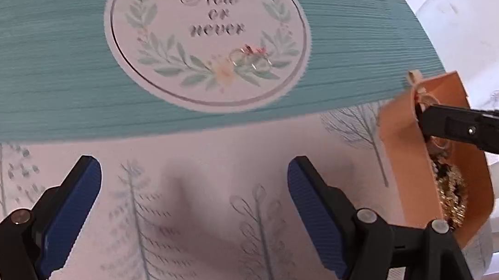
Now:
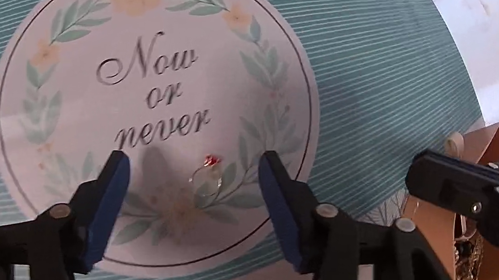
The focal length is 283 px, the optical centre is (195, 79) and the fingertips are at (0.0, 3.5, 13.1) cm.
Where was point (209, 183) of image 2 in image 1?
[243, 59]
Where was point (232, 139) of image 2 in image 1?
[257, 40]
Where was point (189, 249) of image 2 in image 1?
[229, 96]
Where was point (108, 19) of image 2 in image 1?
out of view
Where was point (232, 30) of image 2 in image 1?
out of view
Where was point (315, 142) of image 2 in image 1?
[308, 54]
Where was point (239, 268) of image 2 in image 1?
[260, 115]
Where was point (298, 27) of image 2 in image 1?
out of view
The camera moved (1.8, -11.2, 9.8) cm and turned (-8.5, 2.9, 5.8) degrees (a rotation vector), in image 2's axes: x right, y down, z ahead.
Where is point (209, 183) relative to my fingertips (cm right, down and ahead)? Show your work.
Same point in image 1: (243, 59)
Lens distortion: small
With the camera's turn undone = (243, 59) rotated by (8.5, -2.9, -5.8) degrees = (225, 12)
Shift in y = 12 - 183 = -171 px
Pixels from centre = 12 - 79 = -67 px
Depth = (focal length * move down - pixels from centre * move ahead) / shift = (283 * (-11.2) - (-67) * 9.8) / (-171) = (-3169.6 - (-656.6)) / (-171) = -2513 / (-171) = 14.7 cm
Right of the camera: about 0.8 cm
Down from the camera: about 5.7 cm
From the fingertips = (right, down, depth) - fingertips = (0.8, 5.7, 14.7) - (0.0, 3.5, 13.1) = (0.8, 2.2, 1.6) cm
If I closed now, would that point be between the fingertips? no
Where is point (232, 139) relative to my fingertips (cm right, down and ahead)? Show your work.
Same point in image 1: (257, 40)
Lens distortion: small
With the camera's turn undone = (257, 40) rotated by (8.5, -2.9, -5.8) degrees = (237, -9)
Shift in y = -9 - 139 = -148 px
Pixels from centre = -9 - 79 = -88 px
Depth = (focal length * move down - pixels from centre * move ahead) / shift = (283 * (-11.2) - (-88) * 9.8) / (-148) = (-3169.6 - (-862.4)) / (-148) = -2307.2 / (-148) = 15.6 cm
Right of the camera = (x - centre x) * depth / focal length = (232 - 195) * 15.6 / 283 = 2.0 cm
Down from the camera = (y - centre y) * depth / focal length = (139 - 79) * 15.6 / 283 = 3.3 cm
From the fingertips = (right, down, depth) - fingertips = (2.0, 3.3, 15.6) - (0.0, 3.5, 13.1) = (2.0, -0.2, 2.5) cm
If I closed now, would that point be between the fingertips? no
